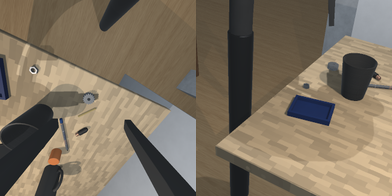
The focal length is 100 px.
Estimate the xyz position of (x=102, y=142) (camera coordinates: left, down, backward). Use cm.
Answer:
(-2.0, 17.1, -38.7)

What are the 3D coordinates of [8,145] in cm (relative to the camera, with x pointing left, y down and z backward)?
(19.3, 10.3, -22.4)

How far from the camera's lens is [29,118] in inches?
8.60

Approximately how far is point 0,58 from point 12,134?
0.566 ft

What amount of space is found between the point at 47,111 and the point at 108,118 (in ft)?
0.609

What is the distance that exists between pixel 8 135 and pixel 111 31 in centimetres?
103.7

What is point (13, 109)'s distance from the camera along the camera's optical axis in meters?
0.297

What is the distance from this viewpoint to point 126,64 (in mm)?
1075

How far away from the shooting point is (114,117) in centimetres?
34.1

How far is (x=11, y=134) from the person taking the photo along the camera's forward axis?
234mm

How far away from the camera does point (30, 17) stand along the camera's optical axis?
2.787 ft

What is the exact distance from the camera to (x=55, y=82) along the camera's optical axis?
27.5cm

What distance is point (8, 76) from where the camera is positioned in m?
0.258

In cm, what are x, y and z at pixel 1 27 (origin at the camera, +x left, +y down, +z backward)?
(77.7, -57.1, -86.0)

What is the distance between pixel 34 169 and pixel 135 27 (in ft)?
4.031

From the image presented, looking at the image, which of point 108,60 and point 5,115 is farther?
point 108,60

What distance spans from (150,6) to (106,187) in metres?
1.465

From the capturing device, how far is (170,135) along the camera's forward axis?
43.7cm

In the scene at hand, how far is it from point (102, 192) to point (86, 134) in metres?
0.660
